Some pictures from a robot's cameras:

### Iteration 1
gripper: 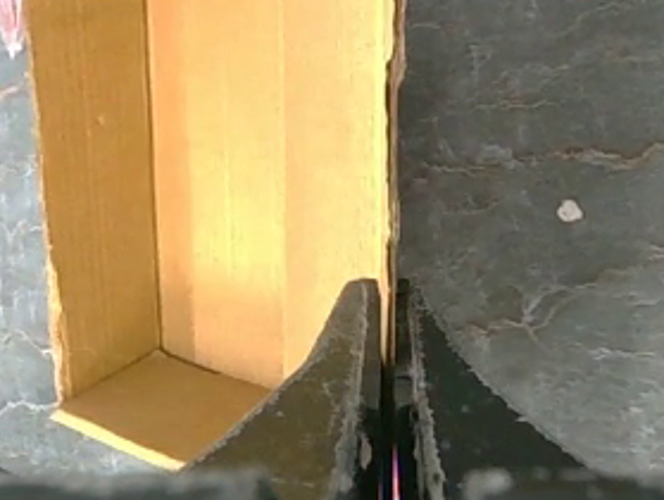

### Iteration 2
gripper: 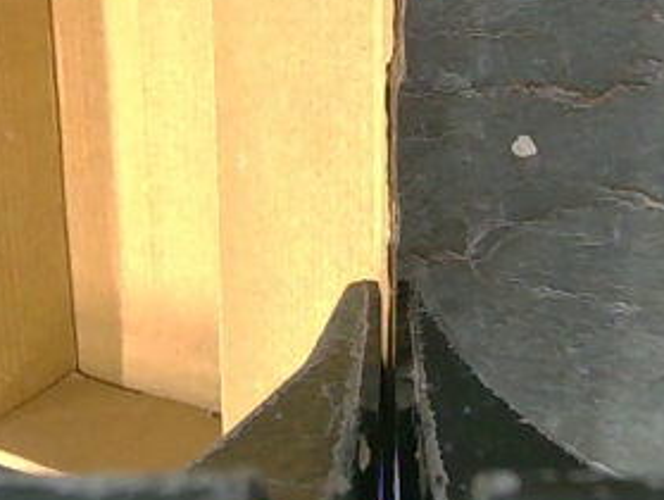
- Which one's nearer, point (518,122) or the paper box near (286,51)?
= paper box near (286,51)
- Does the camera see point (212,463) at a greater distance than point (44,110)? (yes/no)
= No
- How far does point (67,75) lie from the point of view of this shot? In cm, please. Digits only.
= 30.3
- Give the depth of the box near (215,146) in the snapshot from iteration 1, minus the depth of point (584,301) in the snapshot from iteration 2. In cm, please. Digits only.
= 4.8
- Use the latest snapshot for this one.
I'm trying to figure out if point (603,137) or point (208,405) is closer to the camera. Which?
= point (603,137)
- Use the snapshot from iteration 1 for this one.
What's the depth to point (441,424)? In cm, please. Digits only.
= 9.1
